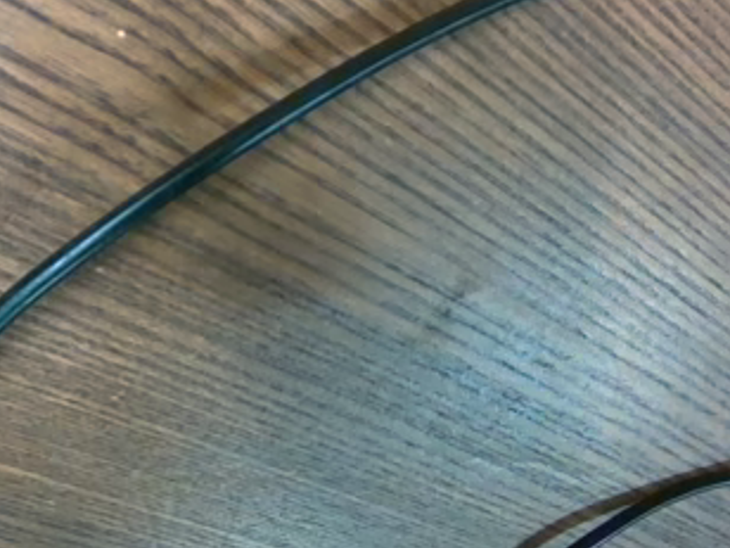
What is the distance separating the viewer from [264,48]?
0.11 metres

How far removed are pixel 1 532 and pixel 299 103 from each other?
0.265ft

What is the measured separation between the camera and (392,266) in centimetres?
12.4

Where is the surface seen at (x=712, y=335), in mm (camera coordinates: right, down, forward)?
(70, 12, 154)

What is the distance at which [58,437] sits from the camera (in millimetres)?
115

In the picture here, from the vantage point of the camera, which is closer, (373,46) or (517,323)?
(373,46)

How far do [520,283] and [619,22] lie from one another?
0.145ft

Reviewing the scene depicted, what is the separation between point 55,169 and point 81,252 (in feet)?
0.04

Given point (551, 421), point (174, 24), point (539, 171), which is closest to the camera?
point (174, 24)

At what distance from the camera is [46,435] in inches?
4.51

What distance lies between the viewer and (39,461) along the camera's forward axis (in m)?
0.12

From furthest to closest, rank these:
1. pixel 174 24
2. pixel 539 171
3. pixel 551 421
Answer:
pixel 551 421 > pixel 539 171 > pixel 174 24

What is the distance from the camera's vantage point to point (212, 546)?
132 mm

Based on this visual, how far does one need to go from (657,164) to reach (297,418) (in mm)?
76

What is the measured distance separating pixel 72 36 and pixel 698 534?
6.50 inches

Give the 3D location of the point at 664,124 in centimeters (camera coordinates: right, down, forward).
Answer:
(5.1, -2.5, 13.2)

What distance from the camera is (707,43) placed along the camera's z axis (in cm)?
12.9

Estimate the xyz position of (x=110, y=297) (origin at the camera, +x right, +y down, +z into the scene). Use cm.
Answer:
(-3.7, 0.4, 11.1)

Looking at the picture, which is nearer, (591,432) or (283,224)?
(283,224)

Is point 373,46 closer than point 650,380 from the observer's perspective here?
Yes

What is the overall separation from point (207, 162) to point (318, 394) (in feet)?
0.14

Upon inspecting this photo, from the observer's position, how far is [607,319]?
143 mm

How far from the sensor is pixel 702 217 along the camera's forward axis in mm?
142
